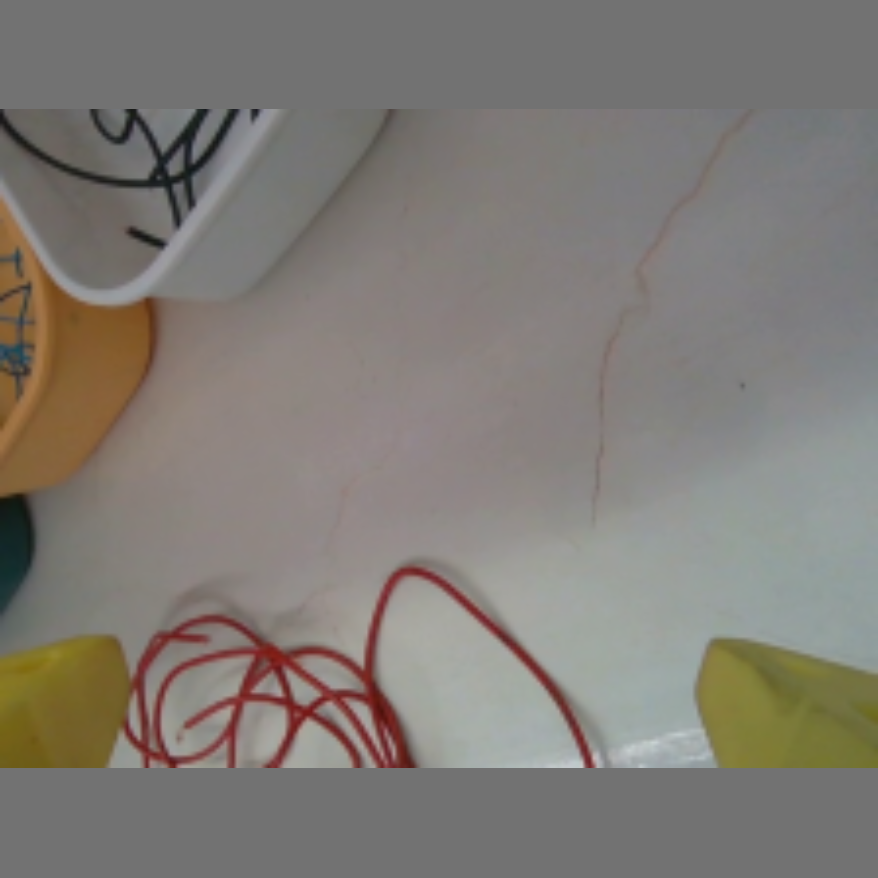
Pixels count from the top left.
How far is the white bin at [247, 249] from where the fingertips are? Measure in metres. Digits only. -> 0.181
